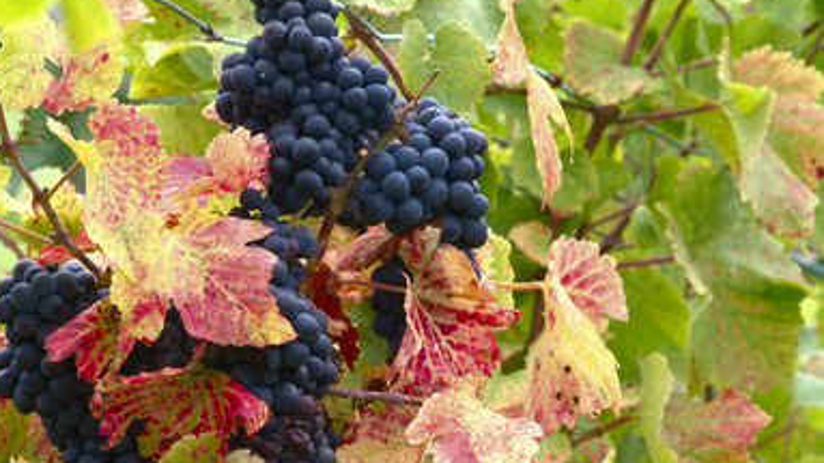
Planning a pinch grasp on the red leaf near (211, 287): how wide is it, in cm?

about 7.7 centimeters

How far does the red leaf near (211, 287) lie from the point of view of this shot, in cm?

about 73.1 centimeters

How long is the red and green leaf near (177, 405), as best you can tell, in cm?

about 8.5 centimeters

